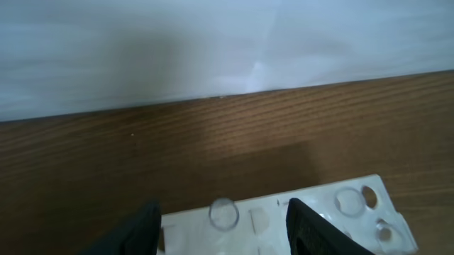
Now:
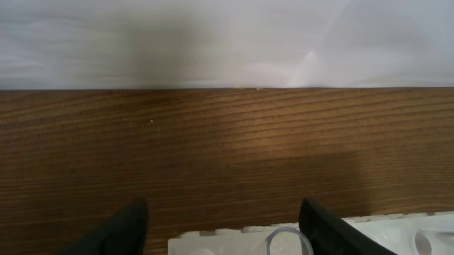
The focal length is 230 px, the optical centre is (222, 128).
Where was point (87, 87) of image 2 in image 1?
[74, 112]
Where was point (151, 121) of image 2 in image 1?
[132, 135]
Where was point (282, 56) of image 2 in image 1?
[234, 69]
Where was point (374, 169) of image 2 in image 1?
[324, 154]
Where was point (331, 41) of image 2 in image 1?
[271, 54]
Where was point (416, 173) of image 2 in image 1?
[359, 153]
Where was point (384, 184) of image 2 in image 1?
[333, 166]
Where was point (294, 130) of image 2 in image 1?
[255, 129]
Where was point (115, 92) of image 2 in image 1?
[98, 113]
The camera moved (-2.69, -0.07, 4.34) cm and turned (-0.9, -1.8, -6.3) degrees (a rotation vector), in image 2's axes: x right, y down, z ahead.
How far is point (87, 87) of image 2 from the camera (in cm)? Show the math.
Same point in image 1: (74, 112)
Lens distortion: small
Corrected for the turn = (74, 112) rotated by (0.9, 1.8, 6.3) degrees = (87, 93)
Disparity in y = 93 - 87 = 6 px, too small to triangulate
Depth ≈ 23.5 cm
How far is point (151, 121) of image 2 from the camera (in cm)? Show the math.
Same point in image 1: (132, 135)
Lens distortion: small
Corrected for the turn = (132, 135) rotated by (0.9, 1.8, 6.3) degrees = (140, 122)
Disparity in x = 140 - 151 = -11 px
Pixels from centre = 140 - 222 = -82 px
Depth = (focal length × move right - pixels from centre × move ahead) / disparity = (230 × (-2.69) - (-82) × 4.34) / (-11) = (-618.7 - (-355.88)) / (-11) = -262.82 / (-11) = 23.9 cm
